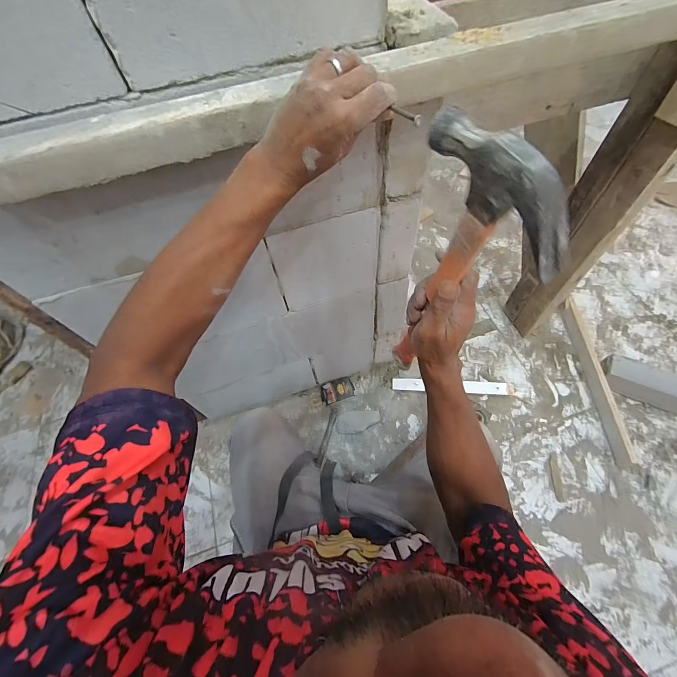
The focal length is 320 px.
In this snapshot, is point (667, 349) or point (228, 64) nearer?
point (228, 64)

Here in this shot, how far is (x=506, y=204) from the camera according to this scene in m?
0.215

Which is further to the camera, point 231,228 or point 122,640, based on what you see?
point 231,228

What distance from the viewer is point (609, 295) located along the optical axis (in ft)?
3.535

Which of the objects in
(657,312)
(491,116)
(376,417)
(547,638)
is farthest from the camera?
(657,312)

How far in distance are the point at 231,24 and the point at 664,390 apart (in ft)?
4.077

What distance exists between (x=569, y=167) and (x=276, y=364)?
86.1 centimetres

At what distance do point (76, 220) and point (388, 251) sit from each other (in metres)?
0.468

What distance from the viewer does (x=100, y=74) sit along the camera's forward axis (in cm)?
29.3

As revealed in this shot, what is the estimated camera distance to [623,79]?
1.739 ft

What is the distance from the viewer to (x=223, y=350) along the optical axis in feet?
2.258

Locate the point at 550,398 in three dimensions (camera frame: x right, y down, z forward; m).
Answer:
(0.620, 0.176, 0.932)

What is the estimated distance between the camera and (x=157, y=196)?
1.335ft

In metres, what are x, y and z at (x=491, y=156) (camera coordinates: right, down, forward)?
(0.100, -0.118, 0.208)

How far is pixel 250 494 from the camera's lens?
606 mm

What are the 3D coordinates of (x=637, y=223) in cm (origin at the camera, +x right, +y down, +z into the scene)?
(114.1, -43.7, 121.5)

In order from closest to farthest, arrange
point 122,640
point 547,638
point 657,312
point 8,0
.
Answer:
point 122,640
point 547,638
point 8,0
point 657,312

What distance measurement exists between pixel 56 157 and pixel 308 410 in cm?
79.8

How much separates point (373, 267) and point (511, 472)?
66.8cm

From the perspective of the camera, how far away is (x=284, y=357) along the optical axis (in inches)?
31.47

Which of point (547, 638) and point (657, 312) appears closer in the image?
point (547, 638)

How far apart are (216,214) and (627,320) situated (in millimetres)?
1277

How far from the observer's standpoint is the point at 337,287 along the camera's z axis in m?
0.648
